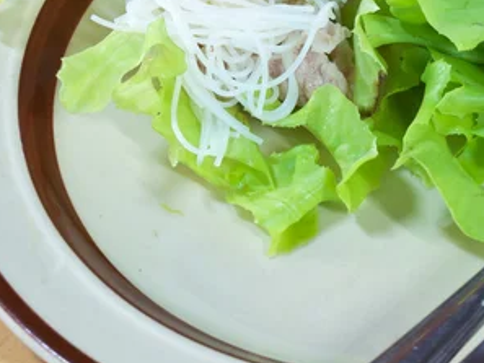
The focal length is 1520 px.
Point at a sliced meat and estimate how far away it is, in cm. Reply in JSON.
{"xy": [321, 62], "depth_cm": 35.1}
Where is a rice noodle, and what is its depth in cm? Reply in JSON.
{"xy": [227, 25], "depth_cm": 34.4}
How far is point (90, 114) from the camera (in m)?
0.343
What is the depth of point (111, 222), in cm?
32.5
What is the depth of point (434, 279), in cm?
32.1
